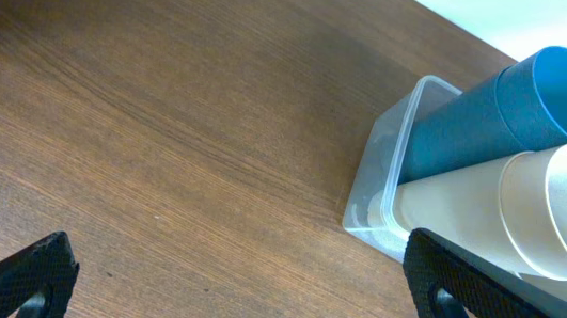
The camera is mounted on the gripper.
[request] Along the approach direction, how far is the blue cup @ (518, 114) past the fingertips, in centimetres? Digits only.
[reply] 17.1
[request] The gripper must shift which way to line up with the blue cup @ (518, 114), left or right?
[reply] right
